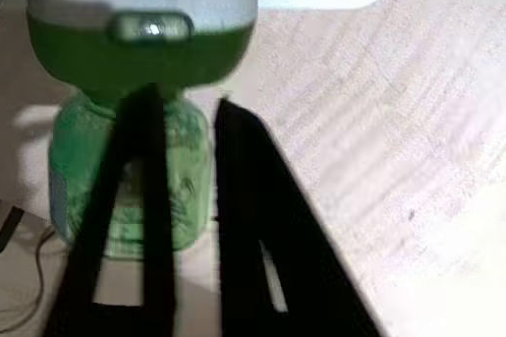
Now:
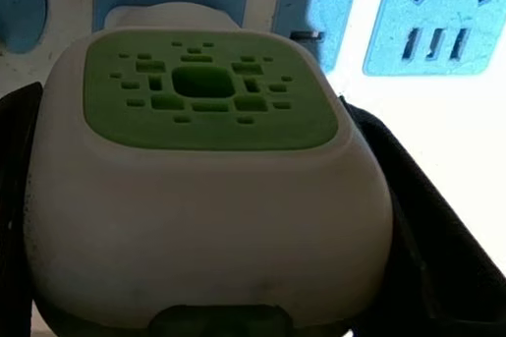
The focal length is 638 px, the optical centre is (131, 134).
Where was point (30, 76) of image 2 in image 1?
out of view
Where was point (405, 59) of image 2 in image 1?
out of view
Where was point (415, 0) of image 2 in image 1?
out of view
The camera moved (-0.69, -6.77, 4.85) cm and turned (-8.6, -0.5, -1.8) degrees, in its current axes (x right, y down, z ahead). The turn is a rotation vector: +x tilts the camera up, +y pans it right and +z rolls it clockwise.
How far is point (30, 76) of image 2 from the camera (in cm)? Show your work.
Same point in image 1: out of view, so can't triangulate
Estimated depth ≈ 14.9 cm
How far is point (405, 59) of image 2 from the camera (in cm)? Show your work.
Same point in image 1: out of view, so can't triangulate
Estimated depth ≈ 16.1 cm
